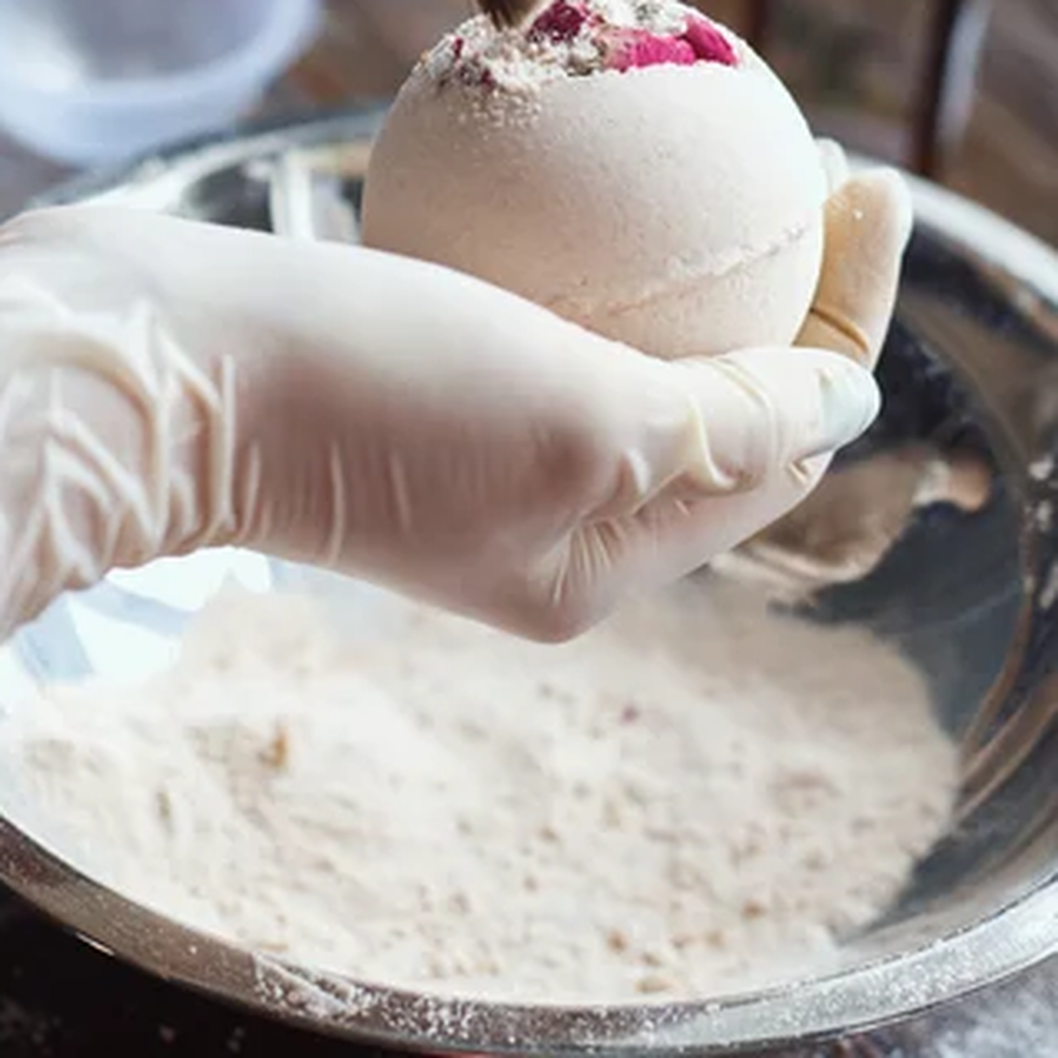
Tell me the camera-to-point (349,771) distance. 611 mm
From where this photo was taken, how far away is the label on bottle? 761 mm
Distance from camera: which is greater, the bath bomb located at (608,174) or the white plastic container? the white plastic container
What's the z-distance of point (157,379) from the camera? 542 mm
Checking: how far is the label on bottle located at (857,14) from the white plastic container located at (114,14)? 168 mm
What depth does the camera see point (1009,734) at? 608 mm
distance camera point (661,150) 569 mm
